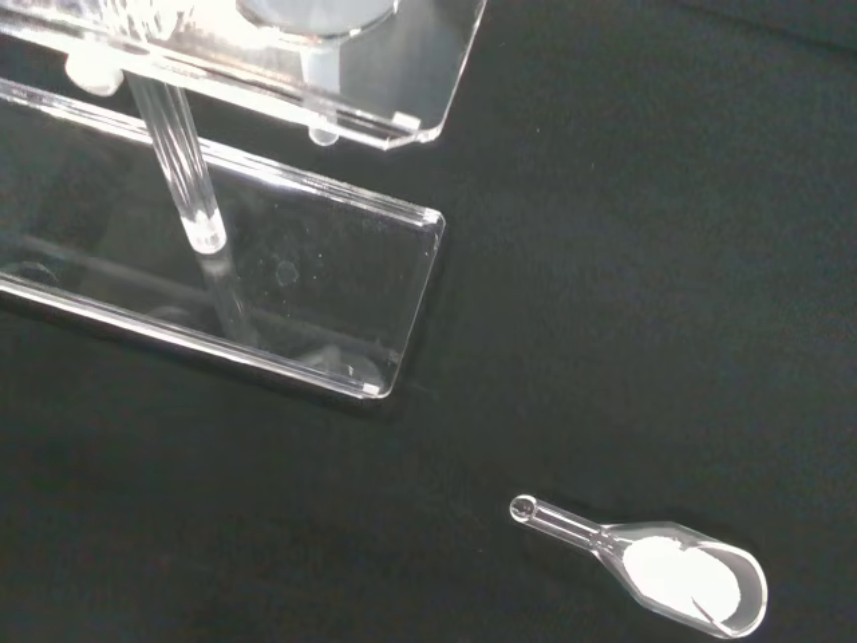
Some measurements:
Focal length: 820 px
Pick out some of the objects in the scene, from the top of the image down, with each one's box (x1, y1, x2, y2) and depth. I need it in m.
1. clear acrylic stand: [0, 0, 483, 398]; 0.372 m
2. clear glass tube: [127, 74, 226, 255]; 0.279 m
3. clear plastic scoop: [510, 496, 767, 639]; 0.332 m
4. white powder: [623, 536, 741, 623]; 0.333 m

